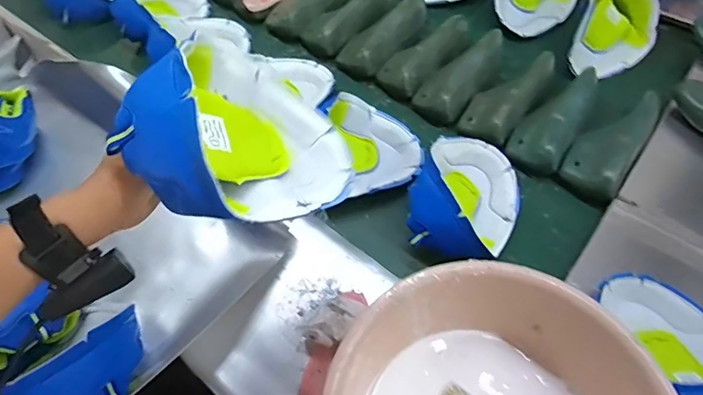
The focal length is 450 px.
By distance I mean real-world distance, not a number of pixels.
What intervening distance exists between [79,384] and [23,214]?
0.646 feet

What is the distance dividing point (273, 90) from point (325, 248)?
0.840 feet

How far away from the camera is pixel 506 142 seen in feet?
2.487

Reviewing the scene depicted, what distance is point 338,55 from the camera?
90.3 centimetres

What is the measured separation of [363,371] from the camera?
46.9 cm

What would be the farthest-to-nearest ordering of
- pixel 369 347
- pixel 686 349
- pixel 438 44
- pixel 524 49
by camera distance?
pixel 524 49 → pixel 438 44 → pixel 686 349 → pixel 369 347

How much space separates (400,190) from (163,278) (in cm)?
35.8

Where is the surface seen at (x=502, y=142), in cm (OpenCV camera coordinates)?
(25.1, -9.1, 75.2)

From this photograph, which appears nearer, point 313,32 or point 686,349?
point 686,349

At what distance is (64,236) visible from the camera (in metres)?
0.335

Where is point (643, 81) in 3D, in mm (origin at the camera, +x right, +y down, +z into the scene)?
(537, -213, 834)

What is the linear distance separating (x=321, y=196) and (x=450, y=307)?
213mm

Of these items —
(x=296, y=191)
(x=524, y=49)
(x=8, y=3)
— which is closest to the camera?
(x=296, y=191)

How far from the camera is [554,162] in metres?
0.701

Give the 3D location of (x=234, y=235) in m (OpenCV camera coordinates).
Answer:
(-0.166, 0.054, 0.640)

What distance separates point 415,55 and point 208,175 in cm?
62.1

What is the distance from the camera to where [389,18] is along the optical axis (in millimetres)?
895

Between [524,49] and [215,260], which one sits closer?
[215,260]

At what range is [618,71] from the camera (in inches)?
34.37

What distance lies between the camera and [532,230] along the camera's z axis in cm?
68.1

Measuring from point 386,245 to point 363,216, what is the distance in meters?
0.056

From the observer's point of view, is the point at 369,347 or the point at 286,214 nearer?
the point at 286,214

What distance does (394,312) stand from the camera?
0.468 meters
